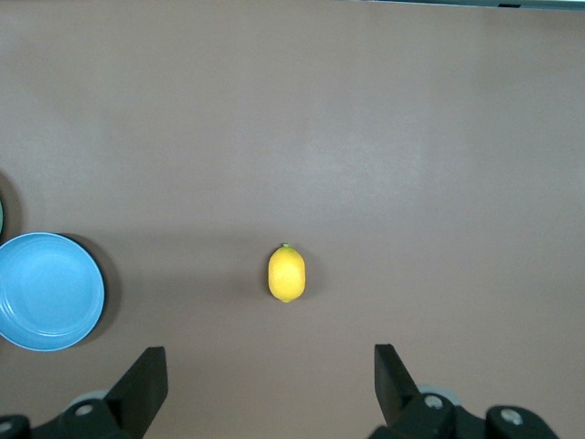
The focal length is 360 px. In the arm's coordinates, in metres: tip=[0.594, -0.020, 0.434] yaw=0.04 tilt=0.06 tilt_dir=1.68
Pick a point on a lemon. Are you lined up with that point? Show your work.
Lemon: pixel (287, 262)
Where the gripper would land: (287, 242)
Offset right in the image ~ 0.001 m
Offset up in the image ~ -0.025 m
Image right, in the arm's axes = (cos(yaw), sin(yaw)) = (cos(0.04), sin(0.04)) = (0.999, 0.040)
Image up, in the arm's axes = (-sin(yaw), cos(yaw)) = (-0.040, 0.999)
Move = offset right * image right + offset up * image up = 0.001 * (0.999, 0.040) + (-0.025) * (-0.040, 0.999) = (0.002, -0.025) m
Goal = tip + move = (0.594, -0.020) + (0.002, -0.025) = (0.596, -0.045) m
Length of the move = sqrt(0.002**2 + (-0.025)**2) = 0.025 m
Lined up (within 0.02 m)? 0.025 >= 0.02, so no
